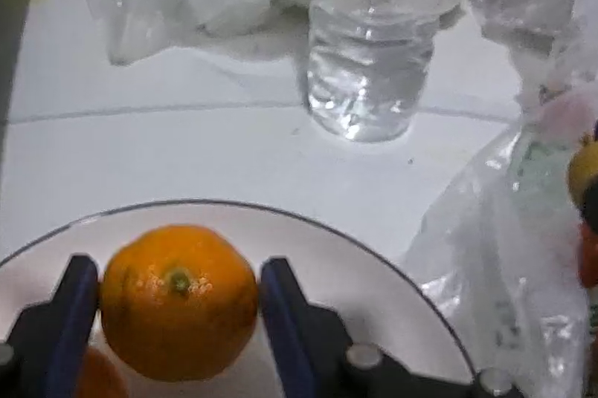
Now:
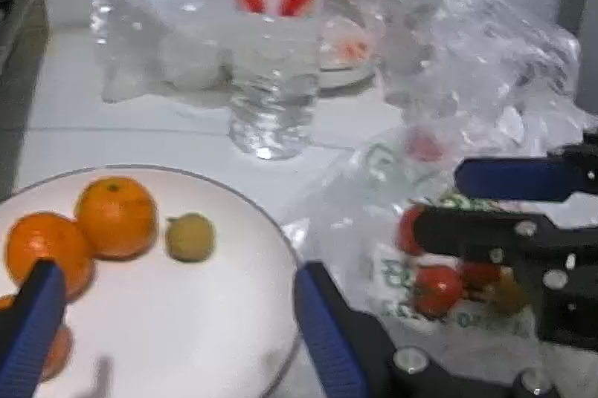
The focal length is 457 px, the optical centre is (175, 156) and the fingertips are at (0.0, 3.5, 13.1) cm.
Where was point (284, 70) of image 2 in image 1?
[402, 11]
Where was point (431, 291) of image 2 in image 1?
out of view
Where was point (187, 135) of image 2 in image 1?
[241, 109]
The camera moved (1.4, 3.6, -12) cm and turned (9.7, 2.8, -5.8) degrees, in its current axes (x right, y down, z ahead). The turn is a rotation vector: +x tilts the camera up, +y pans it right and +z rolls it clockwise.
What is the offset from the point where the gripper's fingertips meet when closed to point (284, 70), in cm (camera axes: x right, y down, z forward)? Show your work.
Match in image 1: (402, 11)
Lens distortion: too large to triangulate
Depth by eye ~ 29.8 cm
Right of the camera ~ 7.3 cm
Down from the camera ~ -5.7 cm
Offset = (right, down, depth) - fingertips = (7.3, -5.7, 29.8) - (0.0, 3.5, 13.1) = (7.3, -9.2, 16.7) cm
Between the fingers? no
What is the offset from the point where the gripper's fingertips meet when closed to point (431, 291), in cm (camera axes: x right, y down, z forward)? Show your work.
Match in image 1: out of view, so can't triangulate
Depth by eye ~ 20.1 cm
Right of the camera ~ 13.2 cm
Down from the camera ~ 7.0 cm
Offset = (right, down, depth) - fingertips = (13.2, 7.0, 20.1) - (0.0, 3.5, 13.1) = (13.2, 3.5, 7.0) cm
Between the fingers? no
